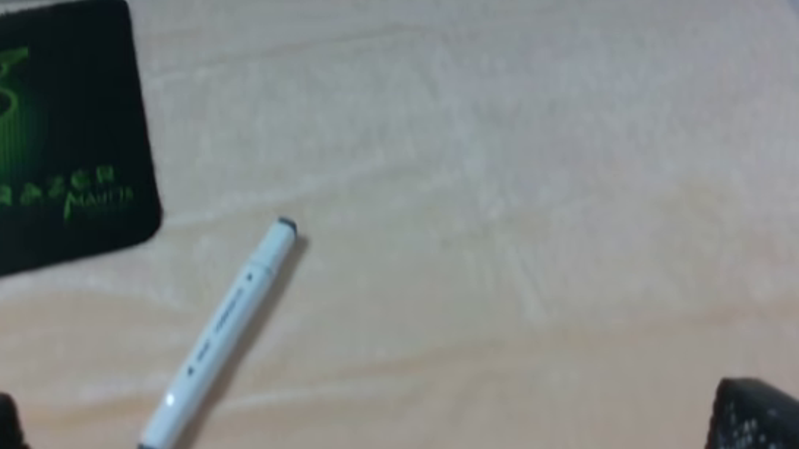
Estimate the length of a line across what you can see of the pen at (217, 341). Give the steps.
Real span ≈ 1.7 cm
Opposite edges: (202, 332), (232, 350)
Span in the image = √((232 − 202)² + (350 − 332)²) = 35 px
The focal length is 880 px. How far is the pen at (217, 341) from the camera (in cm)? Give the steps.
Depth = focal length × real span / span in the image = 880 × 1.7 / 35 = 42.7 cm
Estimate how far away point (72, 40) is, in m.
0.59
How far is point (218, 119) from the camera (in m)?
0.55
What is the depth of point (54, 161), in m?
0.53
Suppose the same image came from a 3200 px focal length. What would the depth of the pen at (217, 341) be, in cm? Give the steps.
Depth = focal length × real span / span in the image = 3200 × 1.7 / 35 = 155.4 cm
